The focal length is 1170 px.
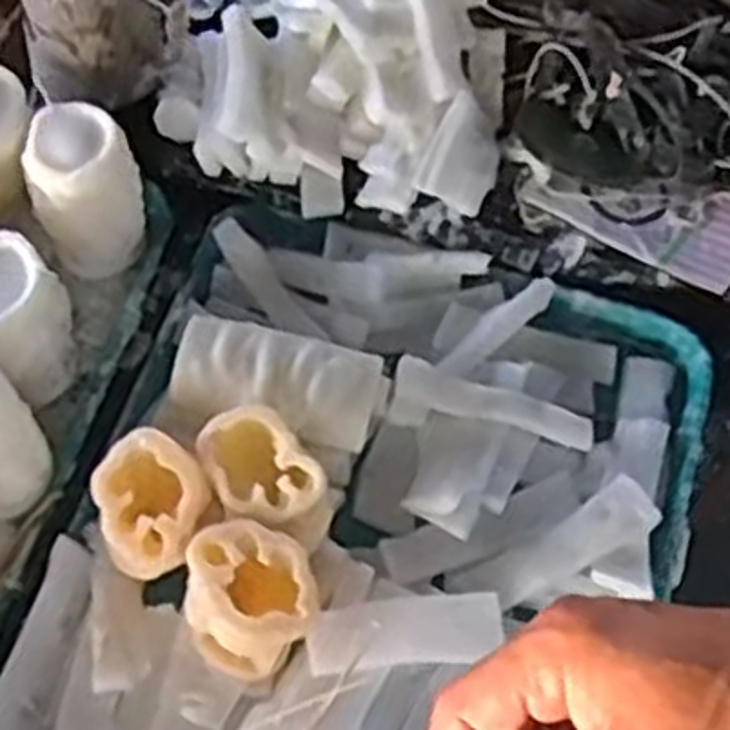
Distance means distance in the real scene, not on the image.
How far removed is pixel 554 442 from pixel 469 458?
0.056m

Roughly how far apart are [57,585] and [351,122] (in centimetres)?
35.0

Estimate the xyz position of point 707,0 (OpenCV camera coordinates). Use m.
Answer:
(0.227, -0.242, 0.812)

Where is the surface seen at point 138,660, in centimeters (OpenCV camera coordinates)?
(-12.4, 16.2, 62.9)

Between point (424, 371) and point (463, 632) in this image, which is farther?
point (424, 371)

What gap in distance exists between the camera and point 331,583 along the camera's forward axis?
663 mm

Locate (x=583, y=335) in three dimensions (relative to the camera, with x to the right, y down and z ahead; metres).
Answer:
(0.143, -0.019, 0.782)

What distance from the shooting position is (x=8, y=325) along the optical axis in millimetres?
658

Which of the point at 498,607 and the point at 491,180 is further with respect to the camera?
the point at 491,180

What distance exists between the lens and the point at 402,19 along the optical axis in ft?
2.545

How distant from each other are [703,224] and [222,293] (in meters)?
0.313

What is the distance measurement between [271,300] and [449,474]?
0.166 metres

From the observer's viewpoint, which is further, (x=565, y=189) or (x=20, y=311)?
(x=565, y=189)

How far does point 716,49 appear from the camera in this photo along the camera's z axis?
79.4cm

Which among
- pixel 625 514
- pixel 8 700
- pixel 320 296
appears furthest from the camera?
pixel 320 296

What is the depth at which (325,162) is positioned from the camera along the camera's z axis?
2.501 feet

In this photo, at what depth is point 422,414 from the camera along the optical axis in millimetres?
719

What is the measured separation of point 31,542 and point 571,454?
331 mm

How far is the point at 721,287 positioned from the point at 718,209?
0.065 m

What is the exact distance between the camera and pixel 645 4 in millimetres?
810

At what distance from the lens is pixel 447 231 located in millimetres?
765

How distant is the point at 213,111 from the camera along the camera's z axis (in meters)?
0.757

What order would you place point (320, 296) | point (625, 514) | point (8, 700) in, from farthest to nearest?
point (320, 296) > point (625, 514) > point (8, 700)
